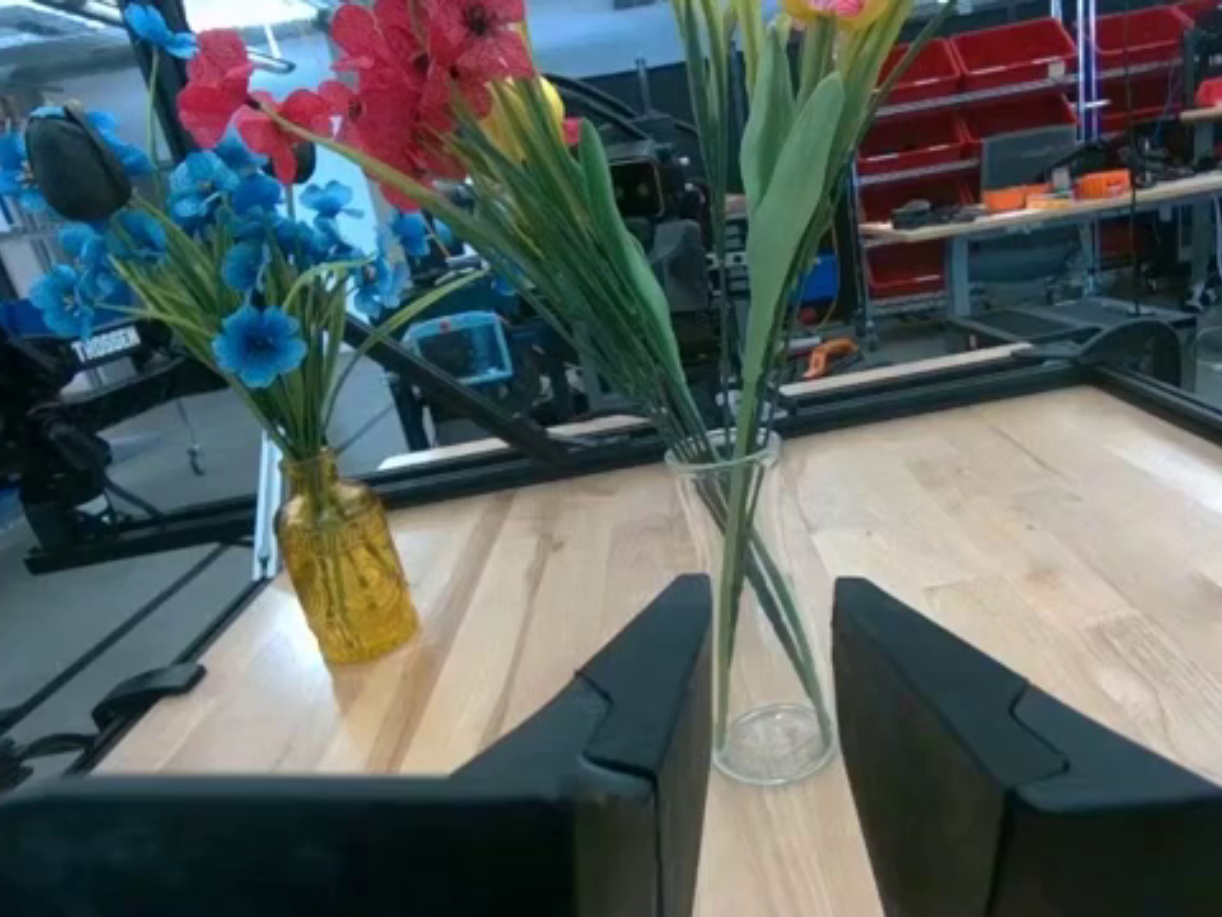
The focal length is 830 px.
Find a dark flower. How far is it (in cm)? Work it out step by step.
Location: (263, 347)
Edge pixels: (224, 320), (293, 368)
Size in the image = sqrt((293 - 224)^2 + (368 - 320)^2) = 84 px
Real size ≈ 3.6 cm
Distance from the camera = focal length * real size / size in the image = 830 * 3.6 / 84 = 35.6 cm
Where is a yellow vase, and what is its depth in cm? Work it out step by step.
Location: (334, 543)
Edge pixels: (309, 459), (373, 658)
Size in the image = sqrt((373 - 309)^2 + (658 - 459)^2) = 209 px
Real size ≈ 12.7 cm
Distance from the camera = focal length * real size / size in the image = 830 * 12.7 / 209 = 50.4 cm
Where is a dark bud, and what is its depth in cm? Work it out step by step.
Location: (80, 179)
Edge pixels: (38, 189), (106, 144)
Size in the image = sqrt((106 - 38)^2 + (189 - 144)^2) = 82 px
Real size ≈ 3.4 cm
Distance from the camera = focal length * real size / size in the image = 830 * 3.4 / 82 = 34.4 cm
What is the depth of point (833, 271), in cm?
419.1
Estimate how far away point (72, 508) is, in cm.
75.1
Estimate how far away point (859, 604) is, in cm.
9.6
